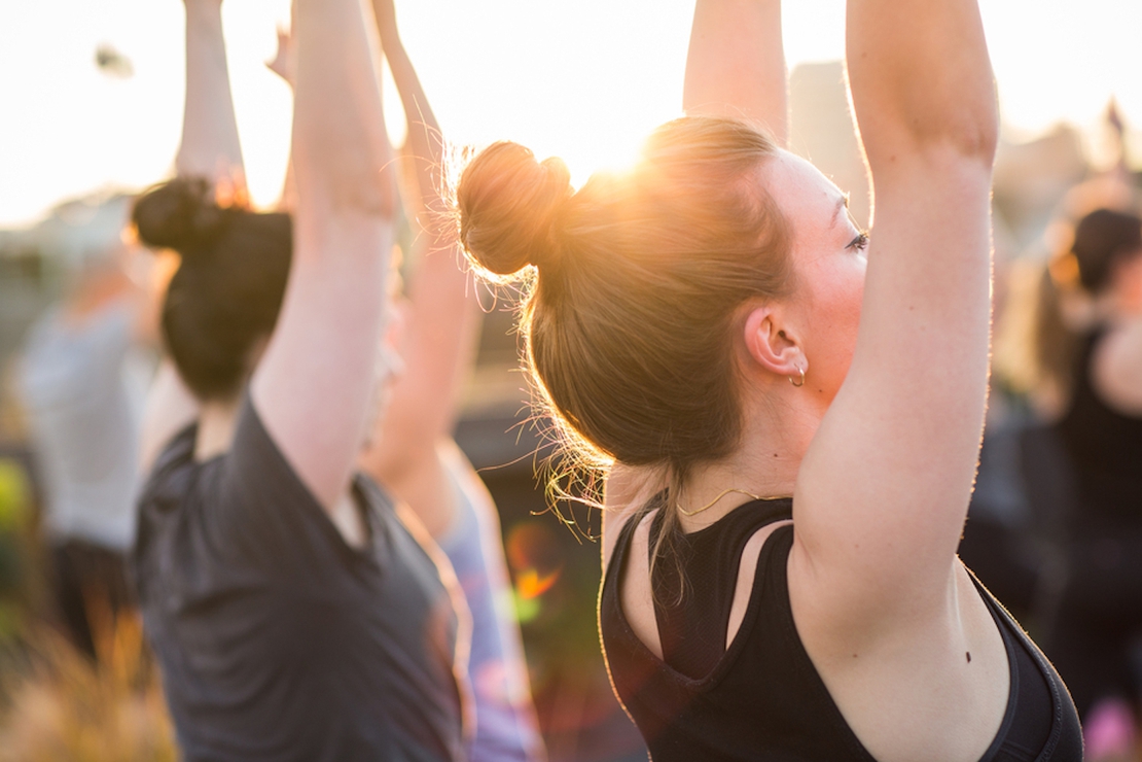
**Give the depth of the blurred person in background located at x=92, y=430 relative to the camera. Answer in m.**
2.73 m

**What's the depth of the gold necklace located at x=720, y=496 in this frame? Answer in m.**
0.97 m

